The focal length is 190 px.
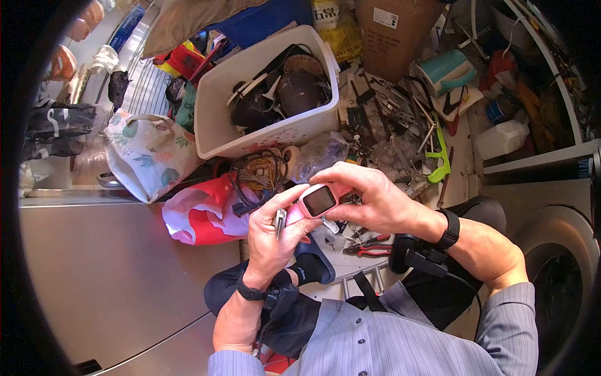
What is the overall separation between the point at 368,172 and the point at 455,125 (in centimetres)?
69.8

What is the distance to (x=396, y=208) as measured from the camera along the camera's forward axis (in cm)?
22.2

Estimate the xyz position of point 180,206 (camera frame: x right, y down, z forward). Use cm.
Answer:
(-41.7, 3.7, 50.3)

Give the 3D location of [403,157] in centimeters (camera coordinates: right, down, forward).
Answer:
(35.3, -14.6, 69.0)

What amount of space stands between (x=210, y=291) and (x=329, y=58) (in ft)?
2.24

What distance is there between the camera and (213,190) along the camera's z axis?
0.48 m

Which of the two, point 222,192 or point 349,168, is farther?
point 222,192

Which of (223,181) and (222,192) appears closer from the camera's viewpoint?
(222,192)

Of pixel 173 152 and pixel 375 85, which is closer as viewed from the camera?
pixel 173 152

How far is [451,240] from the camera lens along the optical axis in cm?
21.6

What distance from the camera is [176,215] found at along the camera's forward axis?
0.47 meters

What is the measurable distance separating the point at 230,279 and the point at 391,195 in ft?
1.14

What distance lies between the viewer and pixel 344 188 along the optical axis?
26.4 cm

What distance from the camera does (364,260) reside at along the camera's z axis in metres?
0.75

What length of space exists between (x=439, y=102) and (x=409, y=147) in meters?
0.30

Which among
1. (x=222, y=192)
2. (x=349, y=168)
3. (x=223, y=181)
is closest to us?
(x=349, y=168)

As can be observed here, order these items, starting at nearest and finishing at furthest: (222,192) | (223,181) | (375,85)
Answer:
(222,192)
(223,181)
(375,85)

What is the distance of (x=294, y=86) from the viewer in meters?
0.63

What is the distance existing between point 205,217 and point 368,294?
1.688 ft

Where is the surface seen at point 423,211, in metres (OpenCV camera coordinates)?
(0.150, 0.023, 0.231)

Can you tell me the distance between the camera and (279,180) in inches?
26.96

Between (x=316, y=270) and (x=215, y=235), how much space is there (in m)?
0.41

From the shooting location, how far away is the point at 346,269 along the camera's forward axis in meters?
0.77
